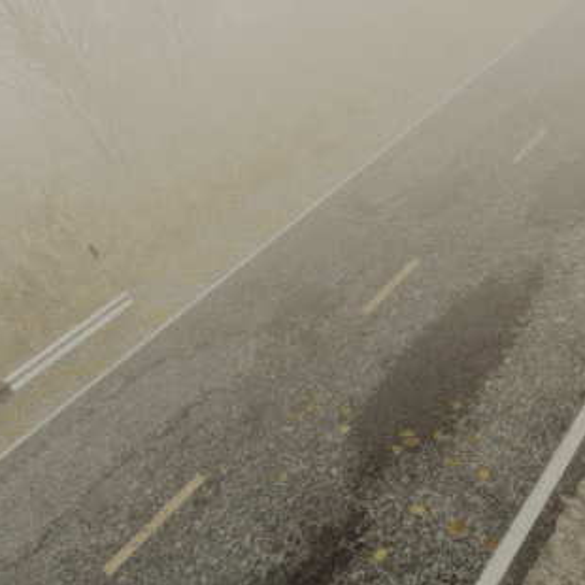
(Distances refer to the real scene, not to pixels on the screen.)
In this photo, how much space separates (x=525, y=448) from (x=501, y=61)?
14235mm

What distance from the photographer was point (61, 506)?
789cm

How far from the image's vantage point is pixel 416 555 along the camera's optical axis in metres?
5.82

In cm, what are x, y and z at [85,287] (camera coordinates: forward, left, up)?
(1280, 426, 5)

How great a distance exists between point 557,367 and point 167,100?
22.3 metres

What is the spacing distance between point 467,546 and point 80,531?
4.70 meters

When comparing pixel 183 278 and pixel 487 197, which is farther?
pixel 183 278

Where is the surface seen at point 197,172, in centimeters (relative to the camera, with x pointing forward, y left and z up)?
(1774, 267, 334)

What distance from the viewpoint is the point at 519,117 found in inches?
540

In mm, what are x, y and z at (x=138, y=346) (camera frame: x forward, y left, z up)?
(10845, 2719, -995)

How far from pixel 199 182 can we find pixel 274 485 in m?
12.0

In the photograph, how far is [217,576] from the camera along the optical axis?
6.25 meters

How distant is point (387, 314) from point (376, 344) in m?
0.70

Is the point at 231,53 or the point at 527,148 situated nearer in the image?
the point at 527,148

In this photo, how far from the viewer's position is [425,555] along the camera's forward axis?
5795mm

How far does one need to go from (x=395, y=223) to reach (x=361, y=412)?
16.0ft

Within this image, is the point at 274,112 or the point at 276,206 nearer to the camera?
the point at 276,206

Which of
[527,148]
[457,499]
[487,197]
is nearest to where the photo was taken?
[457,499]

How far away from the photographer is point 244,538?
21.5 feet

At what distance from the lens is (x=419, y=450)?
6877 mm

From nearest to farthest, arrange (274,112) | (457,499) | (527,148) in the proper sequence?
(457,499) < (527,148) < (274,112)

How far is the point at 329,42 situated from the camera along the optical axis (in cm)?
2485

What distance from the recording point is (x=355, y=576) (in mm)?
5817
